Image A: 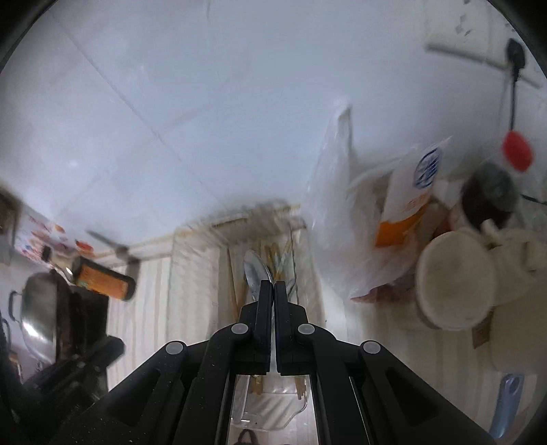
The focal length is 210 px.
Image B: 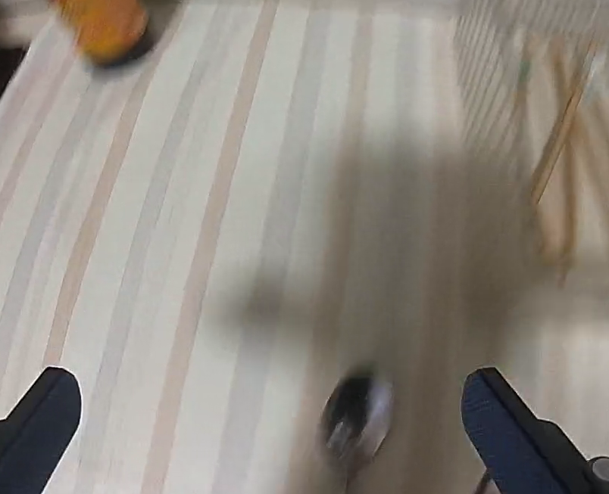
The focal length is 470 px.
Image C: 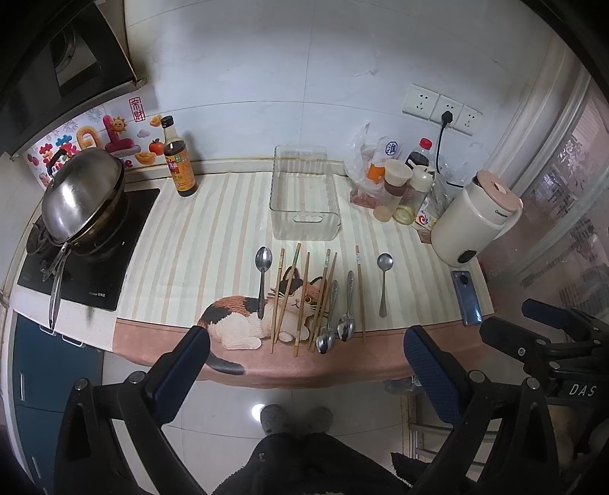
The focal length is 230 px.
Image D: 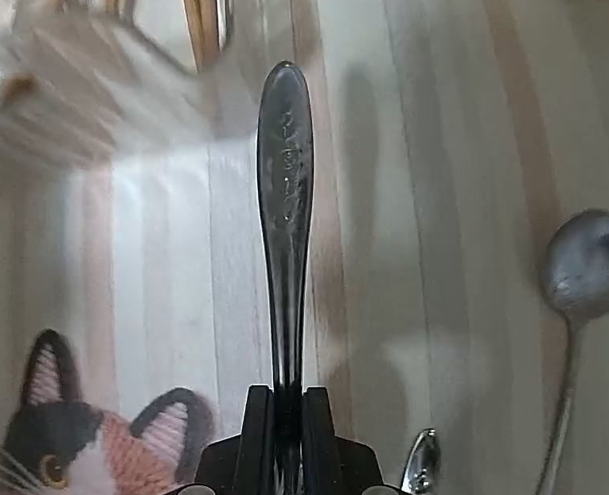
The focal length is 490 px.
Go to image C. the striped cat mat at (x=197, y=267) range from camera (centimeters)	48.7
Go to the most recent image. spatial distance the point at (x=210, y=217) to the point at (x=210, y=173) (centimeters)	1.8
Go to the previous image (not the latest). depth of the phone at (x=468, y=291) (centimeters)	51.4
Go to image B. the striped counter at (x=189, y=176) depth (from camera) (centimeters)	28.7
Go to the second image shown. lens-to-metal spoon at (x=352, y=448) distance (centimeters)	22.7
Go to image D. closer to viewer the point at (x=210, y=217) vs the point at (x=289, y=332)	point at (x=289, y=332)
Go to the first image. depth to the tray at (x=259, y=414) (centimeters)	20.8
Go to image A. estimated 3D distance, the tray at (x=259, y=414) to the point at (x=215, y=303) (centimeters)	18.2
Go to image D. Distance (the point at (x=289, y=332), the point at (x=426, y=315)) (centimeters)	7.3
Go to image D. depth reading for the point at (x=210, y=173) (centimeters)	19.2
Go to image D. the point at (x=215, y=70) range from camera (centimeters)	19.8
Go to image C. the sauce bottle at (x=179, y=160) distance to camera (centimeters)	48.6
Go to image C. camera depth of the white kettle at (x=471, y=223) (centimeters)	43.5
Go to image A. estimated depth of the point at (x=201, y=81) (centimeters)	11.9
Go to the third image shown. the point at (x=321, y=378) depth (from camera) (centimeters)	41.3
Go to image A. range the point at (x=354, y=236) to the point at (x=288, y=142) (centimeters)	10.2
